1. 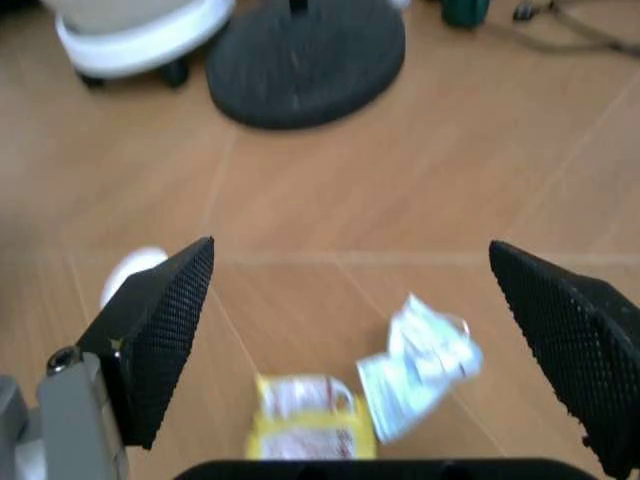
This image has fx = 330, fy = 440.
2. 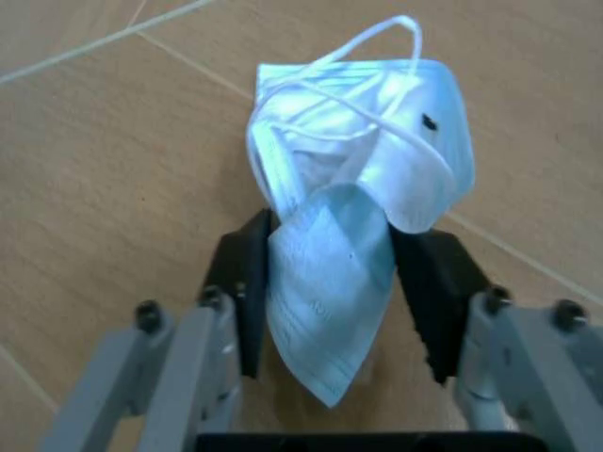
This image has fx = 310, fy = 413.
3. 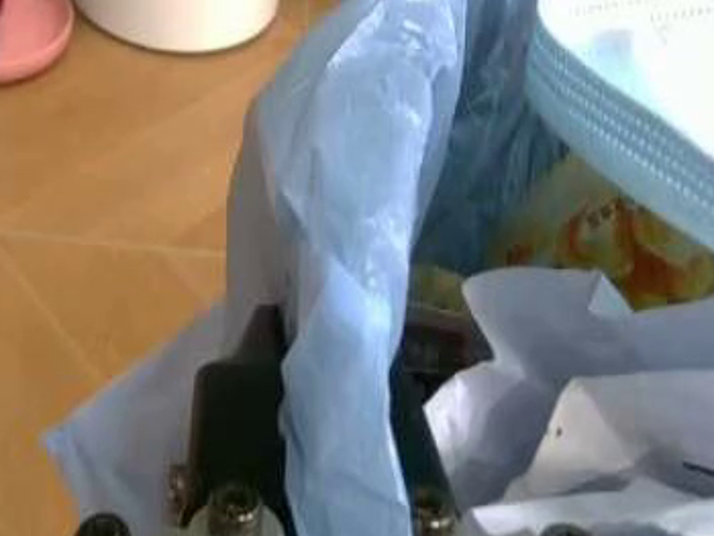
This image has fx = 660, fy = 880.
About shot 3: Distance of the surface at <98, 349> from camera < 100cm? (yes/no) yes
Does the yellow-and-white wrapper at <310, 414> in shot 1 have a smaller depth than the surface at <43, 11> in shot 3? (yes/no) yes
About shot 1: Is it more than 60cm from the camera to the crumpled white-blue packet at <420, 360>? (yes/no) no
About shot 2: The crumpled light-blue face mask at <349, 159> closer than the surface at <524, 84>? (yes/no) yes
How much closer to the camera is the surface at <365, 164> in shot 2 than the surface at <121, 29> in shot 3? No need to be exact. 80cm
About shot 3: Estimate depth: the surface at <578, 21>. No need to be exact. 14cm
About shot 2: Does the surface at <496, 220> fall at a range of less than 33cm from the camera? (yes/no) yes
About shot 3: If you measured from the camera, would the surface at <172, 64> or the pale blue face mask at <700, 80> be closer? the pale blue face mask at <700, 80>
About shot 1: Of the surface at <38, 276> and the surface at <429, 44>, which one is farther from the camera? the surface at <429, 44>
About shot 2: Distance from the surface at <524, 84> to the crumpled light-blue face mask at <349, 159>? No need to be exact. 11cm
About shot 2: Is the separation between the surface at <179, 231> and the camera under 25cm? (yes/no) yes
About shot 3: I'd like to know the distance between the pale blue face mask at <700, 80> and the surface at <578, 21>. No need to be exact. 2cm
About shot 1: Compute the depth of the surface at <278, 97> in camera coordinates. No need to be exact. 56cm
